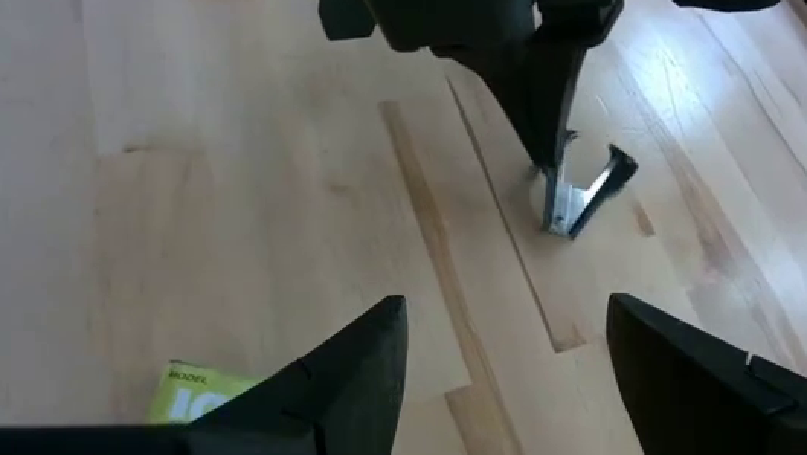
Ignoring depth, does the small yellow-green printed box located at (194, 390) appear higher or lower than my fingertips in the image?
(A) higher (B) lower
B
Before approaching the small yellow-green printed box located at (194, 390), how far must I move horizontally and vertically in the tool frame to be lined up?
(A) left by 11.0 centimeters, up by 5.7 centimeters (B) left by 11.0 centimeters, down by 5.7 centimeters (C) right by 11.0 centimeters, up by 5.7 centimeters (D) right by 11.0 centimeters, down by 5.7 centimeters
B
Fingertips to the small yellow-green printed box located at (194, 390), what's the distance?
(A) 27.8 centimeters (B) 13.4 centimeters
B
